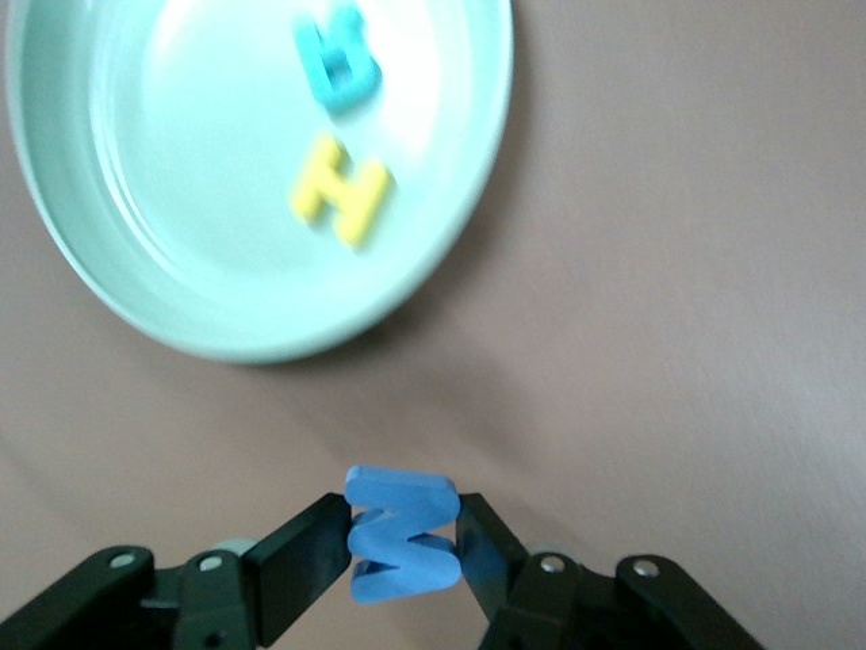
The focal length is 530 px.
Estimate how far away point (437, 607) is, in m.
0.211
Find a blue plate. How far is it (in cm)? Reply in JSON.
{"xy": [167, 115], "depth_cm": 21.6}
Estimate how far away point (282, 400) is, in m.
0.220
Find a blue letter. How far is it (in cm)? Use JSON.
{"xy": [410, 562], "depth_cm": 14.0}
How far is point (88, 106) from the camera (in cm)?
21.9
